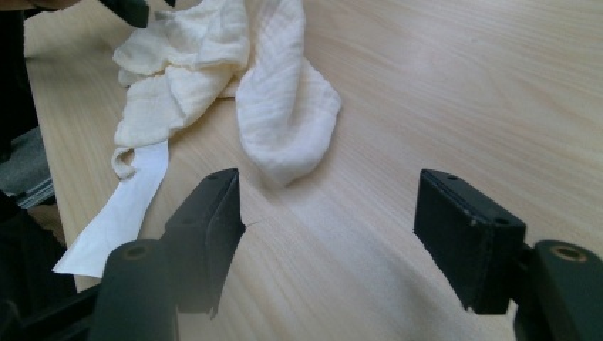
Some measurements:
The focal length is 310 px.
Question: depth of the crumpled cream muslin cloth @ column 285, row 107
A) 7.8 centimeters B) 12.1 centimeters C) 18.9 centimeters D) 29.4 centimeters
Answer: C) 18.9 centimeters

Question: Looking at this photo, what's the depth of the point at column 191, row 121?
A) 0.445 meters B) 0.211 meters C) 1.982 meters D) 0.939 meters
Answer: B) 0.211 meters

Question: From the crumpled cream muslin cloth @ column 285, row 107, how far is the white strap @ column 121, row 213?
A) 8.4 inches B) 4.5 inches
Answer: B) 4.5 inches

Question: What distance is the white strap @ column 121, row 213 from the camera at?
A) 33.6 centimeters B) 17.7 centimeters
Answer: B) 17.7 centimeters

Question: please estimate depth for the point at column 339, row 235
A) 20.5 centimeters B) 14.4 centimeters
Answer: B) 14.4 centimeters

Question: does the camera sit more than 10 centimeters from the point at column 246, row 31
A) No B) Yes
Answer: B) Yes

